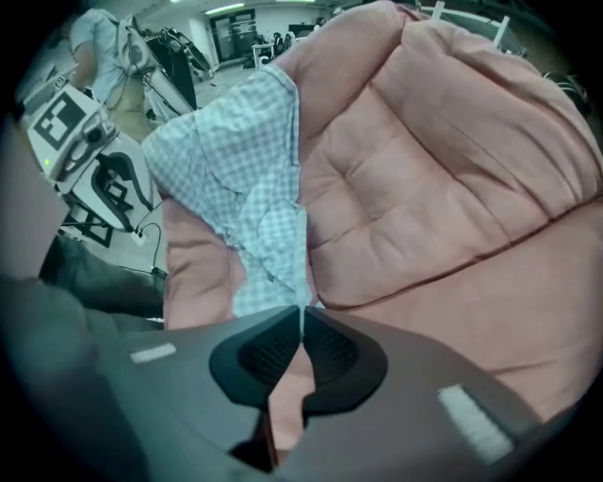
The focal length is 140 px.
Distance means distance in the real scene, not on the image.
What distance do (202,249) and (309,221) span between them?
27.9 cm

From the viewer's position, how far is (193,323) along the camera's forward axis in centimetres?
22.2

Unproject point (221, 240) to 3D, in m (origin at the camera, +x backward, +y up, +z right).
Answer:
(-0.347, -0.009, -0.219)

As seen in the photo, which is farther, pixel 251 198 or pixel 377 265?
pixel 251 198

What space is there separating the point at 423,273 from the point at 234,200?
0.382m

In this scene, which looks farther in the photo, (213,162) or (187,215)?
(187,215)

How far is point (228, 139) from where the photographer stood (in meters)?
0.230

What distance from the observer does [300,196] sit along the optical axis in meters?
0.305

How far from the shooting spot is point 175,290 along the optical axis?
25.9cm

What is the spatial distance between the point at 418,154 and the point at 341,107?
0.568 feet

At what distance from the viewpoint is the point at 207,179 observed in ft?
0.918

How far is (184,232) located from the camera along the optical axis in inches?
12.13

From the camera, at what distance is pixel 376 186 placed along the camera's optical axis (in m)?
0.198

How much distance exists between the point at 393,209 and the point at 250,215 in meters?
0.271

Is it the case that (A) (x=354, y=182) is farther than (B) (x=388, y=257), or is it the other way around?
(A) (x=354, y=182)

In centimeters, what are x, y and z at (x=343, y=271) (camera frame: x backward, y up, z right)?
(-23.1, -5.8, 6.6)

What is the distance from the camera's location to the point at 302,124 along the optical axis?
252 mm

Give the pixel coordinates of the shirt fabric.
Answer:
[273,273]
